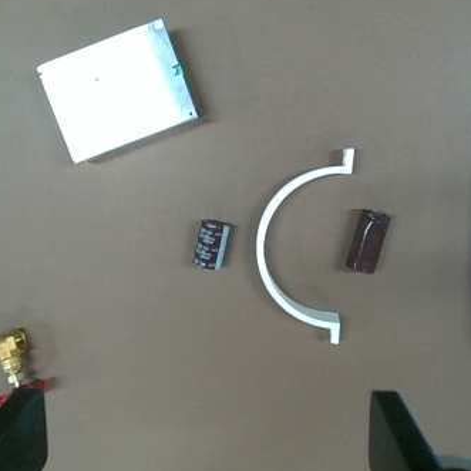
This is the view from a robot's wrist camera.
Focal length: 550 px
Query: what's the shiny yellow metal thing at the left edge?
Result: It looks like a brass fitting or valve, with something red next to it.
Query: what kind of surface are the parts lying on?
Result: A plain brownish-grey flat surface
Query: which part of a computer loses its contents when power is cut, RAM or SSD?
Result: RAM
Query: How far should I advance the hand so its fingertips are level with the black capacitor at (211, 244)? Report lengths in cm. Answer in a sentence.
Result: The axial distance from the jaws to the black capacitor at (211, 244) is 39.2cm.
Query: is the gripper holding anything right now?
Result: No, there's nothing between the fingers.
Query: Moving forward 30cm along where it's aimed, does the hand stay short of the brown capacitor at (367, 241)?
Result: yes
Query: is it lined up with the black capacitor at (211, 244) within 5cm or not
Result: yes
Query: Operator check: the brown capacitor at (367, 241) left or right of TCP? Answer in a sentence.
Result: In the photo, the brown capacitor at (367, 241) is found to the right of the gripper.
